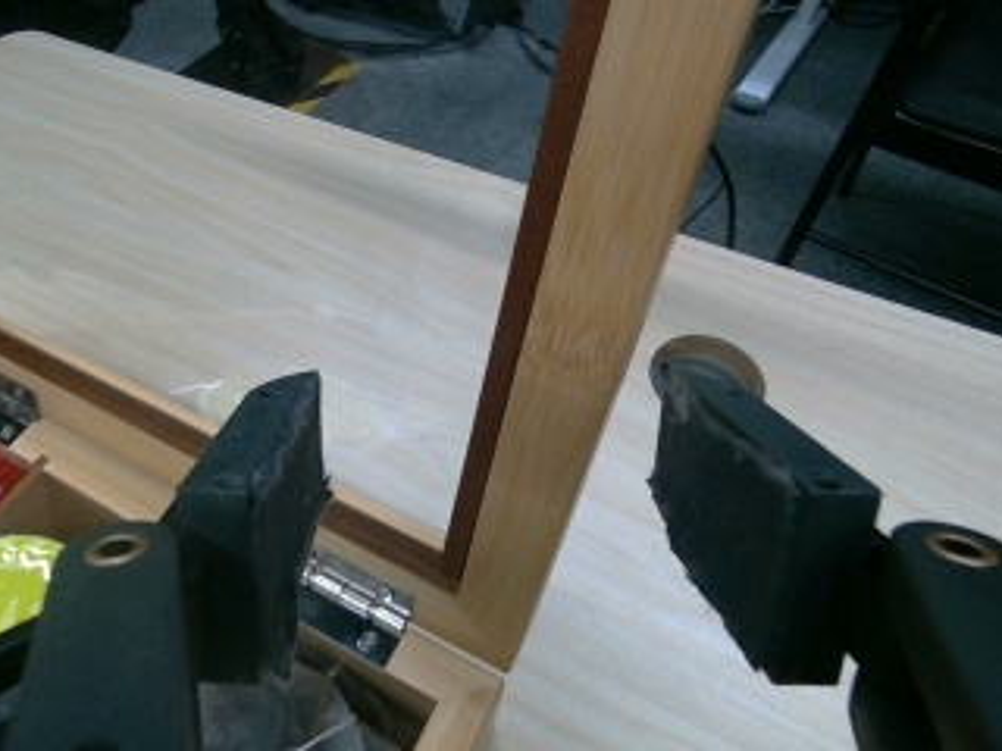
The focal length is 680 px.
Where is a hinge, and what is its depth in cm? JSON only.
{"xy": [355, 608], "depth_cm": 17.7}
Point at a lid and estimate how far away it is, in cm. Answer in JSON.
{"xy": [518, 286], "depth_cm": 11.7}
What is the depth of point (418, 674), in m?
0.166
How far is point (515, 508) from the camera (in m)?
0.141
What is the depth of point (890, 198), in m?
1.276
